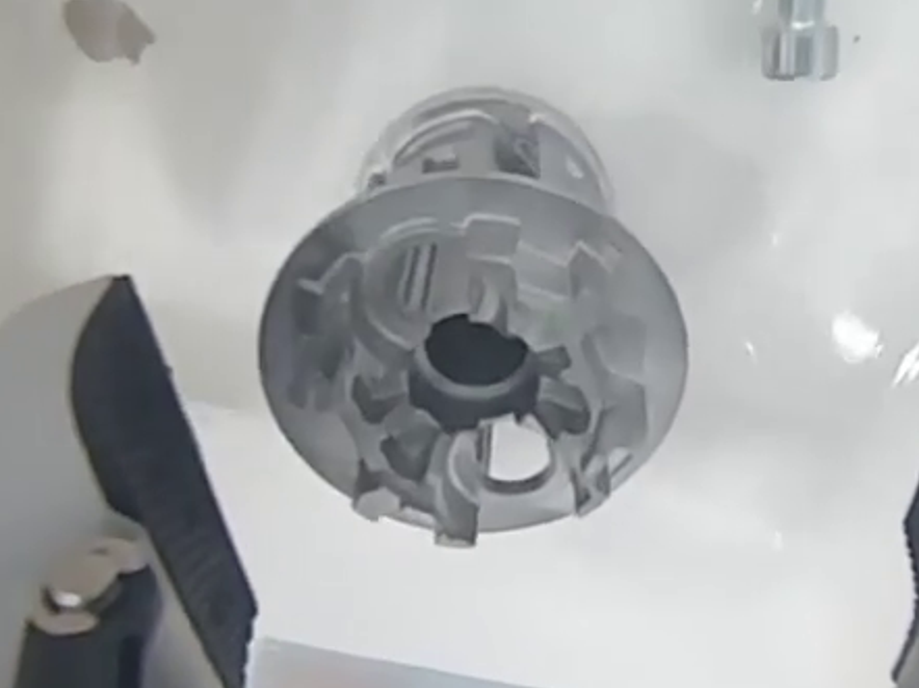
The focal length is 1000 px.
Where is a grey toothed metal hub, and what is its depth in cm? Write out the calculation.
Position in the image: (470, 344)
Opposite edges: (349, 202), (624, 477)
Span in the image = √((624 − 349)² + (477 − 202)²) = 389 px
Real span ≈ 5.1 cm
Distance = focal length × real span / span in the image = 1000 × 5.1 / 389 = 13.1 cm
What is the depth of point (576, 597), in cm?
23.3
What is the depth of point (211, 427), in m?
0.207
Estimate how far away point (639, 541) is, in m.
0.226
